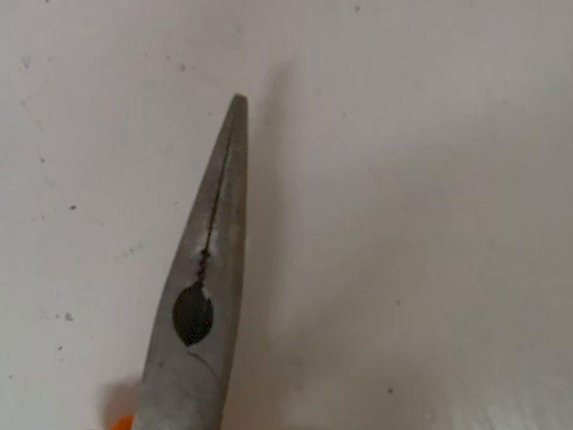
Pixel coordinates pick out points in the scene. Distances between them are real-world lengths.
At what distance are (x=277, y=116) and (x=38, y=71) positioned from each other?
62 mm

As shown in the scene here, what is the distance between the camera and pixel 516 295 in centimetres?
10.7

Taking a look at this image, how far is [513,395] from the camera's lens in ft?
0.345

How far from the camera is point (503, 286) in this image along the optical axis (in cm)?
10.7

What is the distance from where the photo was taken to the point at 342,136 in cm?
11.4

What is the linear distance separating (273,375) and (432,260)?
4.2 centimetres

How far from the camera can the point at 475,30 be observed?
0.113 meters

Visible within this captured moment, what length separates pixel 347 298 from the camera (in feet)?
0.362

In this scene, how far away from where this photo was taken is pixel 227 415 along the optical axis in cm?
11.0

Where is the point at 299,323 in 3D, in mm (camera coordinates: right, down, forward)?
(3, 24, 111)

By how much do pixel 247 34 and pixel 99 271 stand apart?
0.207 feet

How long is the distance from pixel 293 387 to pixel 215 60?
0.241ft

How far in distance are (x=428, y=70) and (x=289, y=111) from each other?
0.099 ft

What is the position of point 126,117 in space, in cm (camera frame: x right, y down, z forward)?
(-3.9, -2.2, 12.0)

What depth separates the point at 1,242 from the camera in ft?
0.395

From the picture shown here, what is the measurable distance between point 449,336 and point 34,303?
3.95 inches

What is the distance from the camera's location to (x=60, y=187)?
0.393 feet

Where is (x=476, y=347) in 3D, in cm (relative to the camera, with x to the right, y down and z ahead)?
(4.0, 2.7, 10.7)
